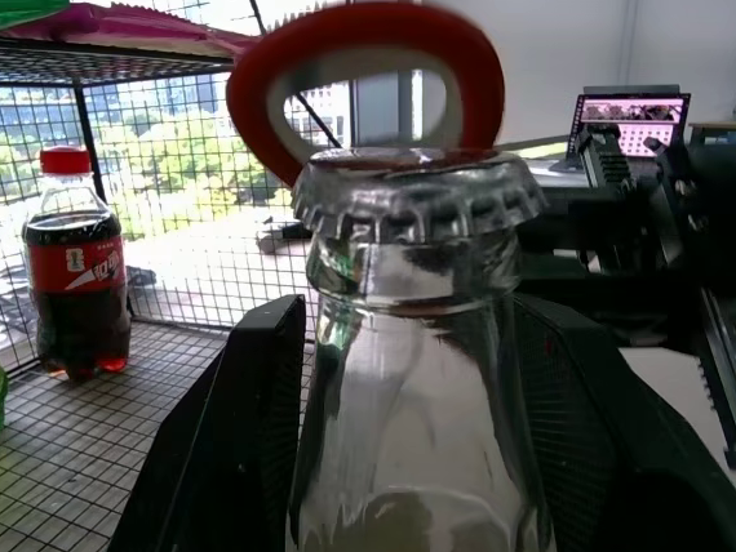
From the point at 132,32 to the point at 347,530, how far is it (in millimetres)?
233

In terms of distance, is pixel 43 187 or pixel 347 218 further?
pixel 43 187

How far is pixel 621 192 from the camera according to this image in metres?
0.159

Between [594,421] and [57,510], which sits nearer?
[594,421]

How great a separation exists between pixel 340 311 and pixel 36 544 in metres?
0.240

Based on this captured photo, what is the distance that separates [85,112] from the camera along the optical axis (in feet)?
1.349

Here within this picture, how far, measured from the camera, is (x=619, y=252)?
0.516ft

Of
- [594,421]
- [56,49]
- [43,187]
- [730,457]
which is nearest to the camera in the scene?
[594,421]

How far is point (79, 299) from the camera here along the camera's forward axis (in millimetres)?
332

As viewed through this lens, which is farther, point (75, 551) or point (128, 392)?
point (128, 392)

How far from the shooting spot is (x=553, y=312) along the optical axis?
3.32 inches

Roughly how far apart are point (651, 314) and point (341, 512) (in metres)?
0.108

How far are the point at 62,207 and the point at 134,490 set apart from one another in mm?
330

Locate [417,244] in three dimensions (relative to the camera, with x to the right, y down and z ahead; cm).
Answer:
(0.7, -0.4, 7.0)

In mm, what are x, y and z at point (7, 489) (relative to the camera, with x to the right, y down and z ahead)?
(-190, 113, 260)

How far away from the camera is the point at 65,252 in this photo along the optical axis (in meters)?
0.321

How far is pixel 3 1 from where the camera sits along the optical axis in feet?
0.442

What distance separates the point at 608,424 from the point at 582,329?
19mm

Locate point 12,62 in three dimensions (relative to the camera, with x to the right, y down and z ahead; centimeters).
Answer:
(-17.5, -10.6, 24.5)

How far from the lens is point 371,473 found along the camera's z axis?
7.9cm

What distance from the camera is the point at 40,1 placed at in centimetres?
14.0

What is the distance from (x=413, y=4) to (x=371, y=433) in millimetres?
62

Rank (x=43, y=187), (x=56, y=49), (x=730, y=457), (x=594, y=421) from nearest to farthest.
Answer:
(x=594, y=421), (x=730, y=457), (x=56, y=49), (x=43, y=187)
